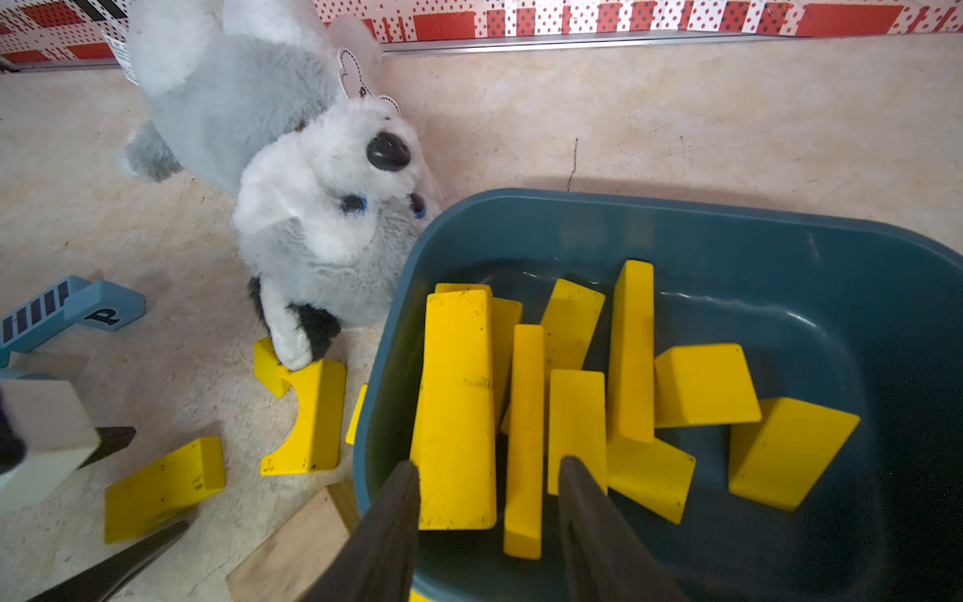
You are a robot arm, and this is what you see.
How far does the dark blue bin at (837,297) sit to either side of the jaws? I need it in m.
Right by 0.179 meters
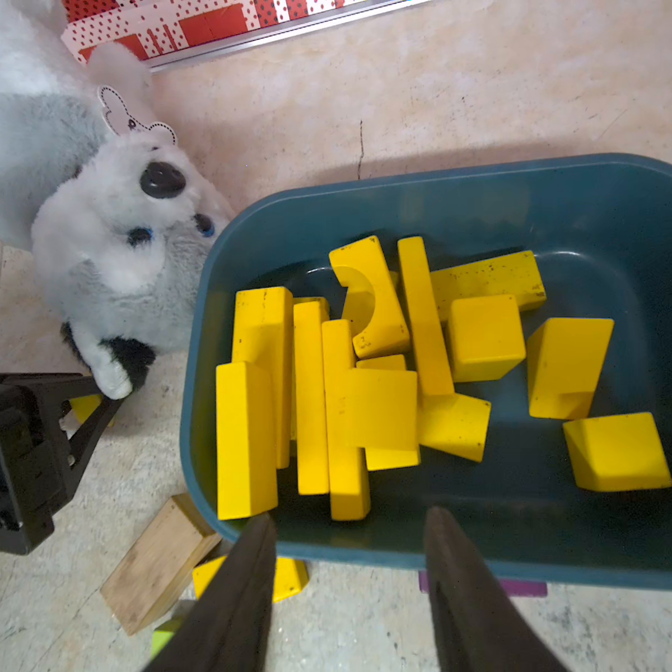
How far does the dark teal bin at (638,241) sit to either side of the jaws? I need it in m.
Right by 0.152 meters
